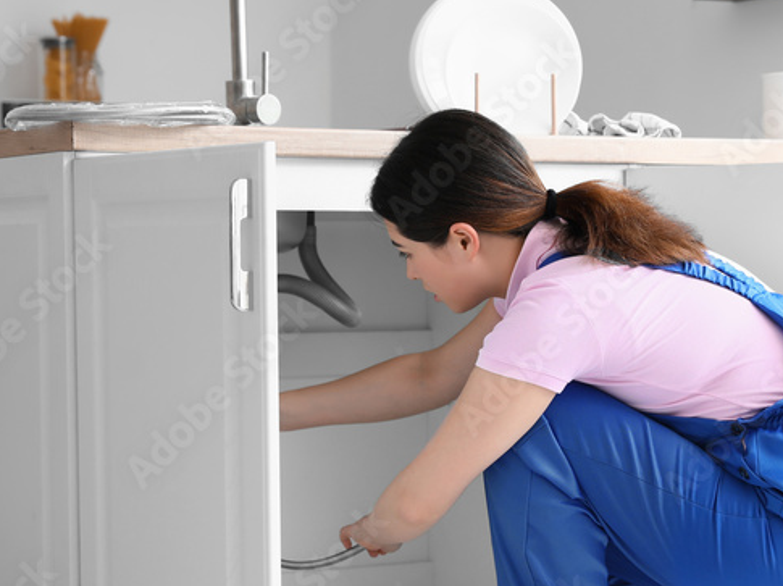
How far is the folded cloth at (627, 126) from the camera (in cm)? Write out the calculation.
Edges: (558, 124), (677, 125)
Real size ≈ 17.9 cm
Size in pixels = √((677 - 558)² + (125 - 124)²) = 119 px
Focal length ≈ 1660 px
Distance from the camera = focal length × real size / size in pixels = 1660 × 17.9 / 119 = 249.7 cm
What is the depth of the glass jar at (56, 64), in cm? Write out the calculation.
Edges: (56, 35), (60, 101)
Real size ≈ 19.3 cm
Size in pixels = √((60 - 56)² + (101 - 35)²) = 66 px
Distance from the camera = focal length × real size / size in pixels = 1660 × 19.3 / 66 = 485.4 cm
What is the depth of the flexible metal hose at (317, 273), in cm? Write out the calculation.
Edges: (292, 211), (346, 327)
Real size ≈ 18.1 cm
Size in pixels = √((346 - 292)² + (327 - 211)²) = 128 px
Distance from the camera = focal length × real size / size in pixels = 1660 × 18.1 / 128 = 234.7 cm
